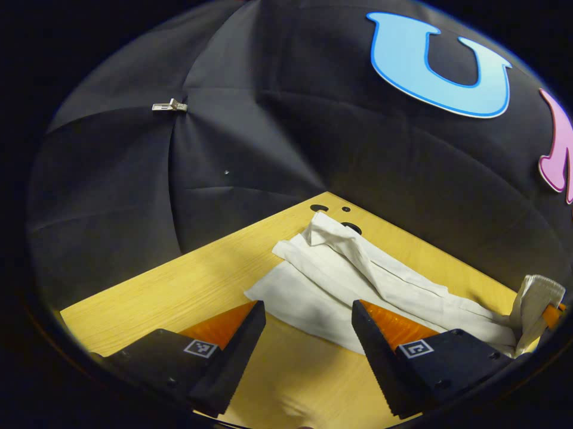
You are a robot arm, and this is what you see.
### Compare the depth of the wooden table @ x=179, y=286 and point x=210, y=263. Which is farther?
That's point x=210, y=263.

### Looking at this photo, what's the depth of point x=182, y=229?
About 54.5 cm.

